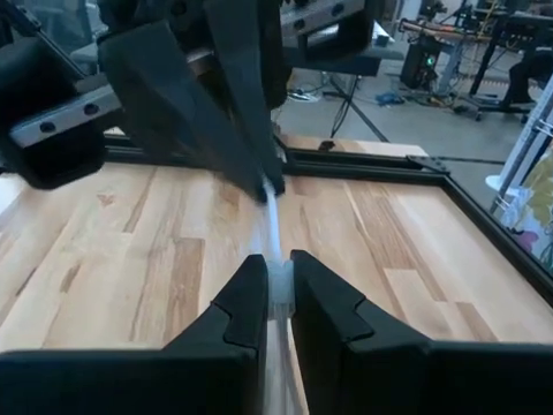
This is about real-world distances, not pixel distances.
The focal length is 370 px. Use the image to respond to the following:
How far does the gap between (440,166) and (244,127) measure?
675 millimetres

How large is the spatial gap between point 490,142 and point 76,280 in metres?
3.86

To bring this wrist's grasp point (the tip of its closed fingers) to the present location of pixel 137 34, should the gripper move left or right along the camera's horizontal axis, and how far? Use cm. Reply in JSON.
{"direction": "left", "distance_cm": 5.2}

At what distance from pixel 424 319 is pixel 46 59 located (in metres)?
0.41

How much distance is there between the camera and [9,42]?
49.1 cm

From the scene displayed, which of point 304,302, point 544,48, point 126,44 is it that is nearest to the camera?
point 304,302

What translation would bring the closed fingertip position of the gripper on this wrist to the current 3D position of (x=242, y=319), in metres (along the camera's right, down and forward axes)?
(-0.006, 0.001, -0.044)

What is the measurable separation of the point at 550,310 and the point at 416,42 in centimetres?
476.5

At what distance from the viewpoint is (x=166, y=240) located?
457 millimetres

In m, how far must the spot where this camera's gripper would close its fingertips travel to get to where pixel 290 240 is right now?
0.39

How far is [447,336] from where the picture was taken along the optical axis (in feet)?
1.31

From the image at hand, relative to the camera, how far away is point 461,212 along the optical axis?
0.63 meters

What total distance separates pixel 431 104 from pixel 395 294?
4425mm

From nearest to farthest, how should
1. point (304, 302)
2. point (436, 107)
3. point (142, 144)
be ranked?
point (304, 302) < point (142, 144) < point (436, 107)

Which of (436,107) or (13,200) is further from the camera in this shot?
(436,107)

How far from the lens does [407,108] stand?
4121 mm

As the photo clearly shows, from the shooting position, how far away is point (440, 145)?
3300mm

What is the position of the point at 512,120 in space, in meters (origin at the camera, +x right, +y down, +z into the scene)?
(2.502, -0.929, 4.242)

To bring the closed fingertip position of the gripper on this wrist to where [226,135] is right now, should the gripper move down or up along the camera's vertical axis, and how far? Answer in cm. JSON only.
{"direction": "up", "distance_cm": 4.4}

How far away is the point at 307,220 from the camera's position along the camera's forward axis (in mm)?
541

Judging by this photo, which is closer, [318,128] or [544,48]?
[318,128]

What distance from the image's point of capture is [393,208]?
0.61 meters

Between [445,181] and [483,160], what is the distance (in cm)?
280.9

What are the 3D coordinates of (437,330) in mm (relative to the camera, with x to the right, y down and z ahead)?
(164, 127, 402)

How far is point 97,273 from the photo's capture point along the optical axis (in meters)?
0.39

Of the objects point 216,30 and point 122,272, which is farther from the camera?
point 122,272

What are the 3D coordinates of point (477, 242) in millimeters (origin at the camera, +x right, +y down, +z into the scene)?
(282, 50, 556)
